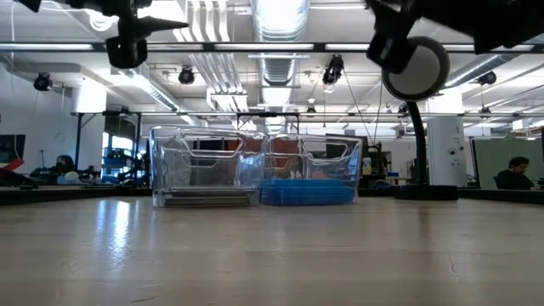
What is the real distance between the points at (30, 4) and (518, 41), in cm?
64.9
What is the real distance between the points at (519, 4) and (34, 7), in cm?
62.2
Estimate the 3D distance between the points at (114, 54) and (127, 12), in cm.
6.2
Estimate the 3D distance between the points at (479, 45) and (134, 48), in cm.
48.2
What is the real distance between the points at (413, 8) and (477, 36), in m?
0.118
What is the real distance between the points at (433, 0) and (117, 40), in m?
0.407
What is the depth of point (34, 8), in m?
0.376
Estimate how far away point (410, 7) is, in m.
0.318
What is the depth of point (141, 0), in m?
0.432
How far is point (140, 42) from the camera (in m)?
0.436
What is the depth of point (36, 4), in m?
0.378
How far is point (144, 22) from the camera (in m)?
0.373
